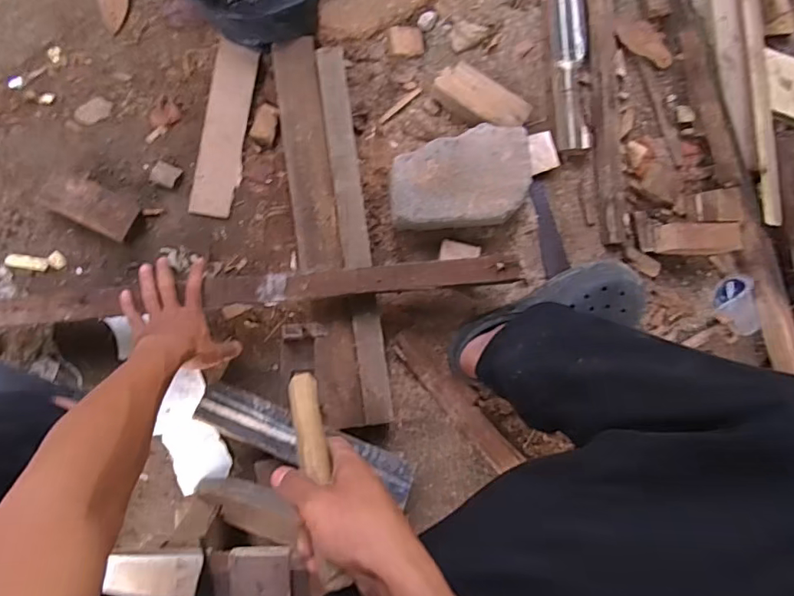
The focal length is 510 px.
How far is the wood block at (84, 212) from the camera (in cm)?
72.7
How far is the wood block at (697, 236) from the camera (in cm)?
74.9
